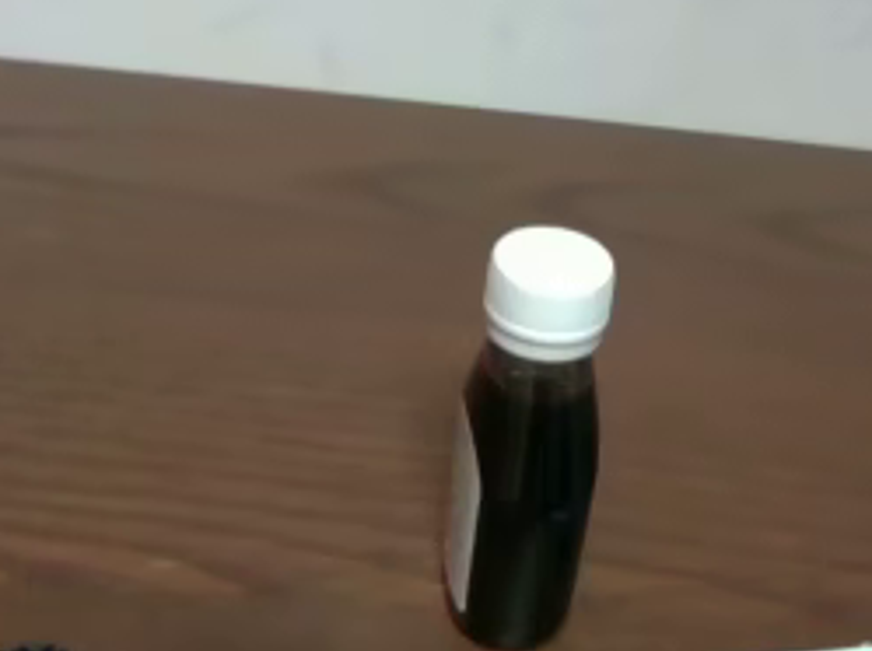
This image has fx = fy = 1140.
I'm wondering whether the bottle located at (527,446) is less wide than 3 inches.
Yes
